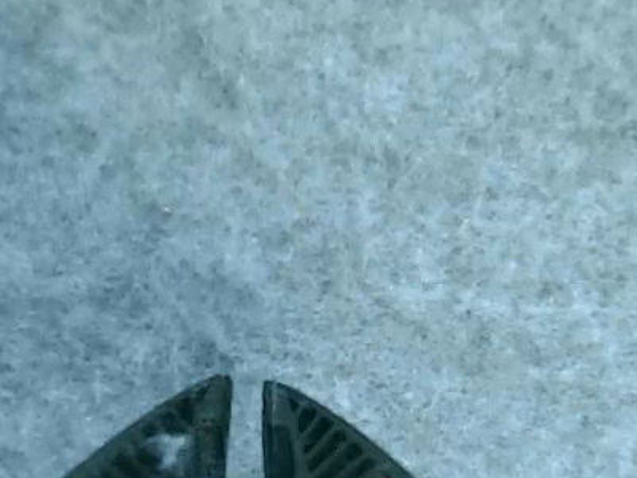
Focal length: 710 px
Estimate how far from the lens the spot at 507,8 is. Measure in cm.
15 centimetres
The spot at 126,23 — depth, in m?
0.14 metres
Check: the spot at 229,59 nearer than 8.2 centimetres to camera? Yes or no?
No
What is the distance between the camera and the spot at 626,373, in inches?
6 inches
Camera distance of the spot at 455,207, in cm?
14 centimetres
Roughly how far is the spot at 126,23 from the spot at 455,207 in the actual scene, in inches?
3 inches
